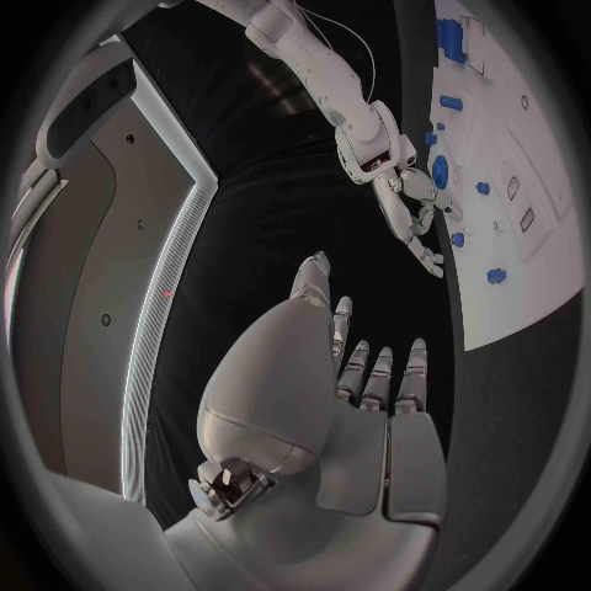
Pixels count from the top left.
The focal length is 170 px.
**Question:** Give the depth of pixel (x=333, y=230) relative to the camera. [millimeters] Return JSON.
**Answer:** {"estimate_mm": 788}

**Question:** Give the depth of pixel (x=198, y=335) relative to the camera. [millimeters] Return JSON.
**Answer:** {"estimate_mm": 930}

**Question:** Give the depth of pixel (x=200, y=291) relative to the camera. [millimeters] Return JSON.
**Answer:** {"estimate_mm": 1046}

